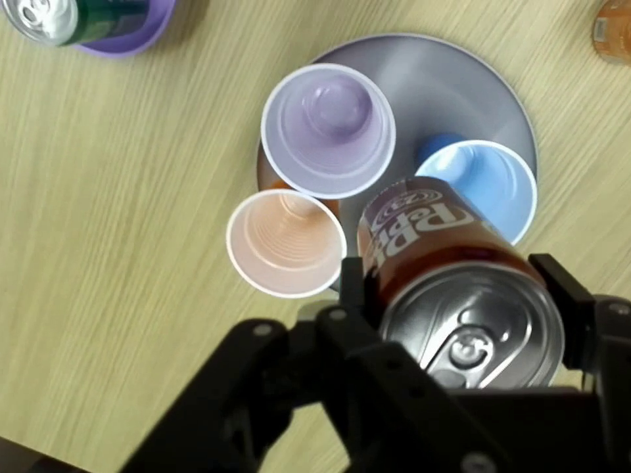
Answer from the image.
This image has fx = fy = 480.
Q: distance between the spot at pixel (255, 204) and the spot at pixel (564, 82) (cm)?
28.6 cm
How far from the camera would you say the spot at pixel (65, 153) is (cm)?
50.7 cm
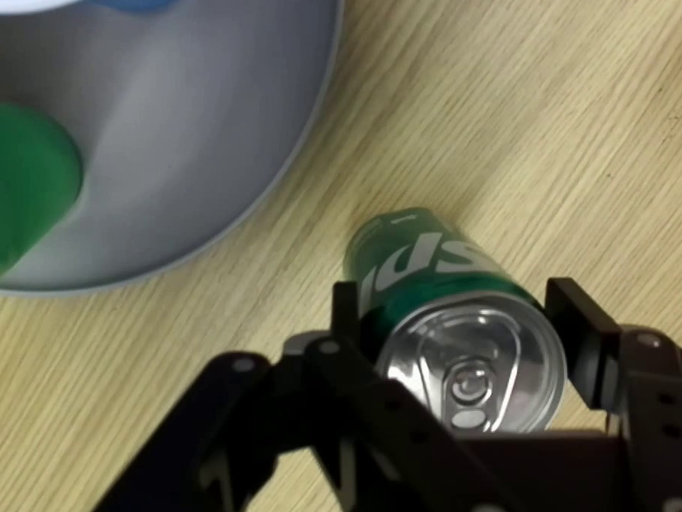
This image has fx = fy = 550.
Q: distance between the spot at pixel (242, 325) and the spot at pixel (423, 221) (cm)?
11.3 cm
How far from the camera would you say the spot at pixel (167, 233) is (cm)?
25.4 cm
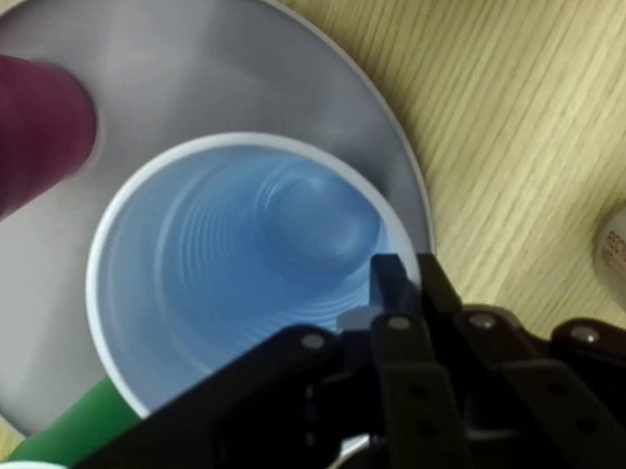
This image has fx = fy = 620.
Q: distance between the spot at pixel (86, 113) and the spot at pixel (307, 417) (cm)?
21.4 cm
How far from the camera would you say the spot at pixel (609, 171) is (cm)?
27.7 cm
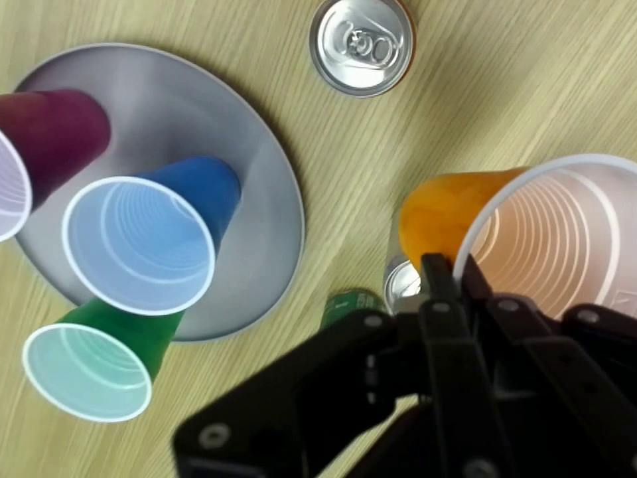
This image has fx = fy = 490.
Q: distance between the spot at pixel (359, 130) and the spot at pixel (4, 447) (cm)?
58.7 cm
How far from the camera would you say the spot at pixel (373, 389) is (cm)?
12.4 cm
